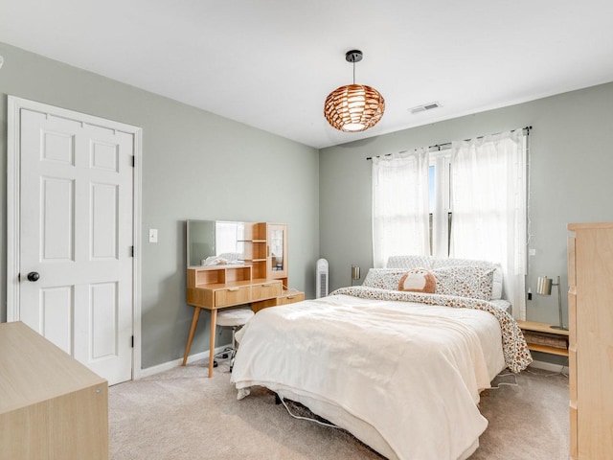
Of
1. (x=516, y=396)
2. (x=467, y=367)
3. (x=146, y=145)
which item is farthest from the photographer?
(x=146, y=145)

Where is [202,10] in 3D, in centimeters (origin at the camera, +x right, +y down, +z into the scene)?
(-63, -134, 210)

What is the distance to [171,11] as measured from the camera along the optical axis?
2.11 m

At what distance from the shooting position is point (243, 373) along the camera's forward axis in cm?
250

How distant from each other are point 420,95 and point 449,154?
3.15 feet

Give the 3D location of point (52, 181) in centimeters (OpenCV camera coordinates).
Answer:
(-194, -37, 263)

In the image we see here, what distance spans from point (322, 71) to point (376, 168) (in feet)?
6.28

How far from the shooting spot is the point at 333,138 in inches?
186

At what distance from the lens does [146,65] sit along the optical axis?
109 inches

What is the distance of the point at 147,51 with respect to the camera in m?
2.56

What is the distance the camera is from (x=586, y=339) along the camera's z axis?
128 cm

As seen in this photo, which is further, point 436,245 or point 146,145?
point 436,245

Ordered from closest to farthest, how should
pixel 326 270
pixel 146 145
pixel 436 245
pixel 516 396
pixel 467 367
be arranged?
pixel 467 367 < pixel 516 396 < pixel 146 145 < pixel 436 245 < pixel 326 270

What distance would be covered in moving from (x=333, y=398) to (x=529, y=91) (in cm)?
325

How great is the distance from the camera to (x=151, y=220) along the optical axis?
10.7 ft

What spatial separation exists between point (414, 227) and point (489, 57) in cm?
201

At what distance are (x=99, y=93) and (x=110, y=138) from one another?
1.22 ft

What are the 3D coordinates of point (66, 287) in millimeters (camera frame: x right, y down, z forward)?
(-1884, 448, 2707)

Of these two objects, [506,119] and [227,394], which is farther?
[506,119]

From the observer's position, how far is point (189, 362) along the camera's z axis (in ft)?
11.4

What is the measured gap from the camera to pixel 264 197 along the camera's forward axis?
4387 mm

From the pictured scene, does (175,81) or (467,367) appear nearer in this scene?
(467,367)

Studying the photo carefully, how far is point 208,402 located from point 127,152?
7.29 ft
